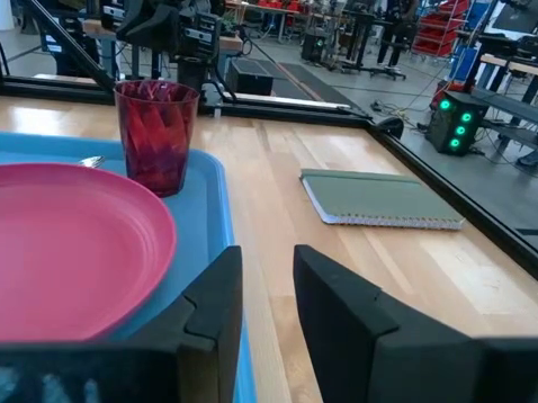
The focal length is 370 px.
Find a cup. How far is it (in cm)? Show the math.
Location: (158, 144)
Opposite edges: (121, 133), (189, 142)
Span in the image = sqrt((189 - 121)^2 + (142 - 133)^2) = 69 px
Actual span ≈ 7.1 cm
Distance from the camera = focal length * actual span / span in the image = 370 * 7.1 / 69 = 38.1 cm
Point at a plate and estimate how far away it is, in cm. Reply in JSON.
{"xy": [28, 247], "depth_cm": 30.8}
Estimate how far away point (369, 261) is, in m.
0.366
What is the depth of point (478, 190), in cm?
269.7
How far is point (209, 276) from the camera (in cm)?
8.0
